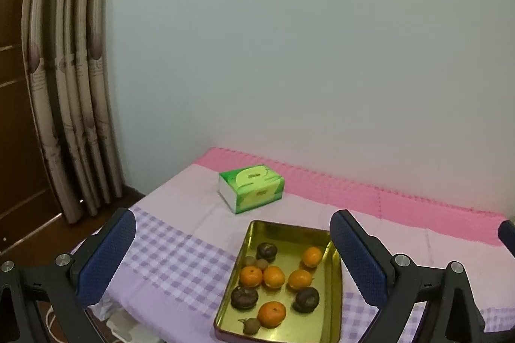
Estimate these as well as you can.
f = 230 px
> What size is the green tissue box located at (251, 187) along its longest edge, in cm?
16.0
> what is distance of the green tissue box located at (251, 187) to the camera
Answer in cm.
51.4
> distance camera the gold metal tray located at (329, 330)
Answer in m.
0.247
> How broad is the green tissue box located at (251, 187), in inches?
4.0
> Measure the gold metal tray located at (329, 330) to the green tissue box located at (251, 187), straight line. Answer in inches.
13.6
